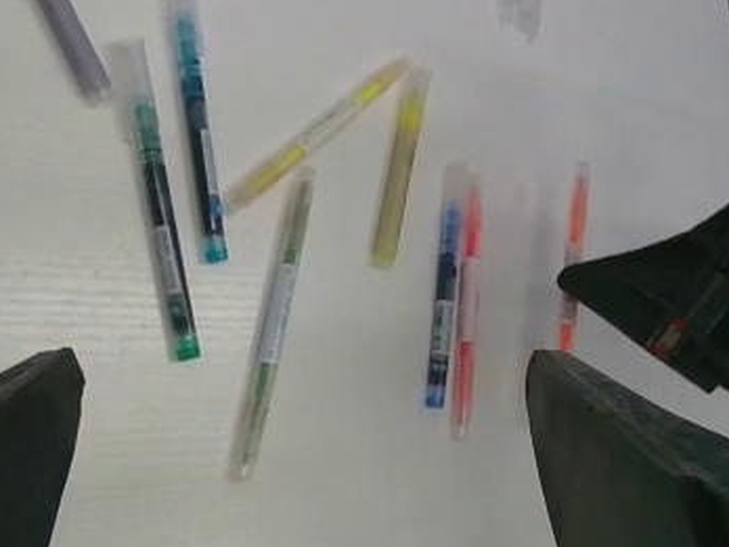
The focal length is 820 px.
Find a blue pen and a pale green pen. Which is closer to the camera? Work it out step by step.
Blue pen: at (457, 177), depth ≈ 47.4 cm
Pale green pen: at (298, 214), depth ≈ 39.7 cm
Depths: 39.7 < 47.4
Closer to the camera: pale green pen
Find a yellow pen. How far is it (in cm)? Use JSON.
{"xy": [325, 128], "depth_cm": 41.7}
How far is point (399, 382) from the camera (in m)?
0.425
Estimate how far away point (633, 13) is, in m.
0.624
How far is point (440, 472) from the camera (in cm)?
43.3
